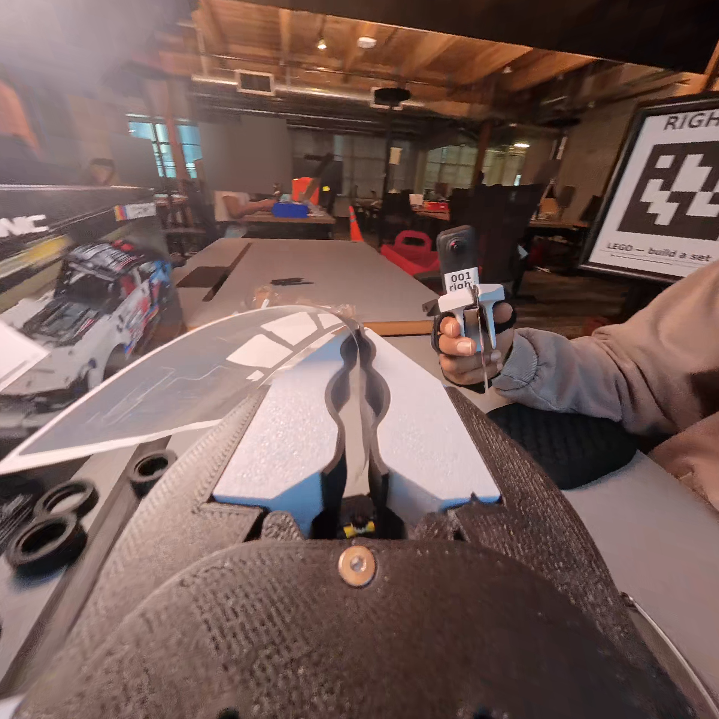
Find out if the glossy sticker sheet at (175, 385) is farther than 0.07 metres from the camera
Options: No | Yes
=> Yes
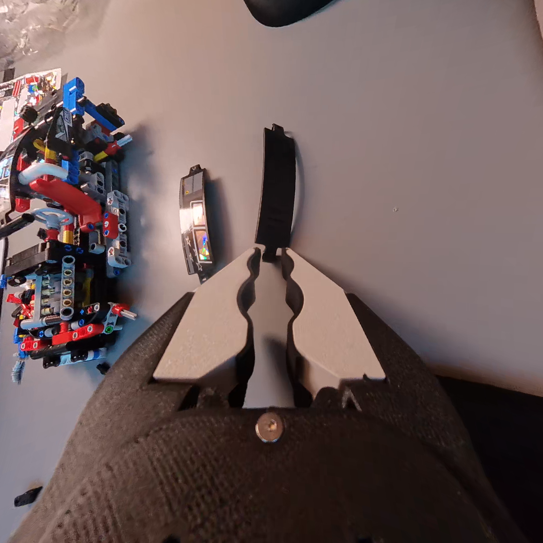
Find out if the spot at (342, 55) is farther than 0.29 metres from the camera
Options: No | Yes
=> No
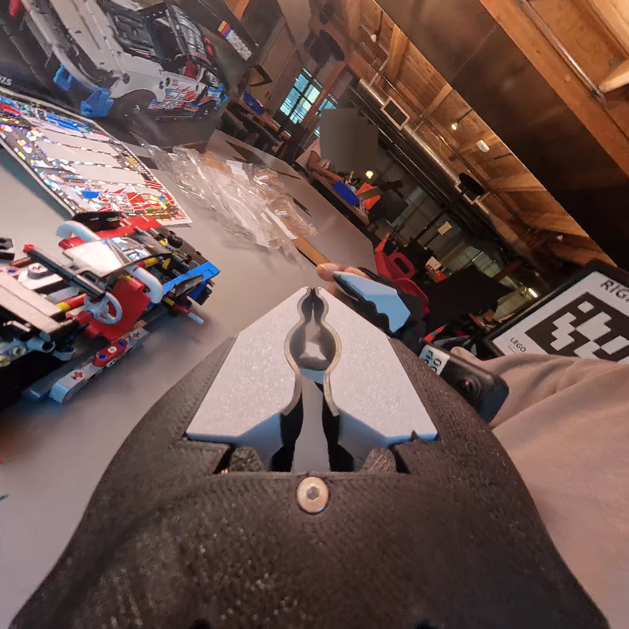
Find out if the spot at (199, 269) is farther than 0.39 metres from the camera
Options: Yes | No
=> No
